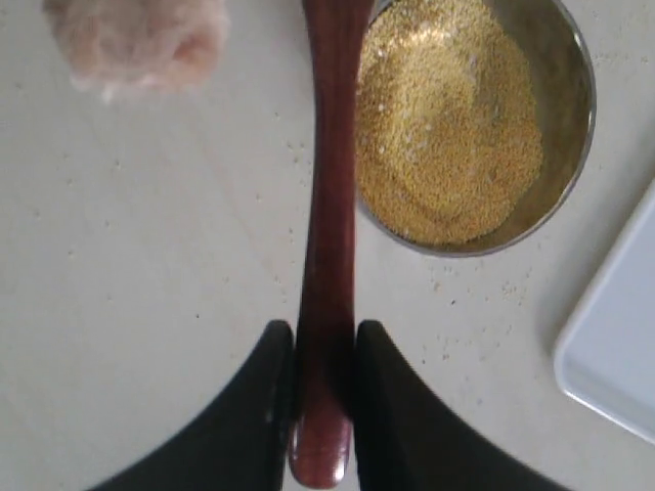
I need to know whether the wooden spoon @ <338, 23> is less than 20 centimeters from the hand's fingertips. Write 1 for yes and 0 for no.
1
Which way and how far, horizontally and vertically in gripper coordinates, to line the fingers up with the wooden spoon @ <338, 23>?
0.3 centimeters to the right, 7.4 centimeters up
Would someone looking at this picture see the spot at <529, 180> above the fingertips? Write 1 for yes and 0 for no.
1
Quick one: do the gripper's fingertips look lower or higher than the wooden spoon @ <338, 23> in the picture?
lower
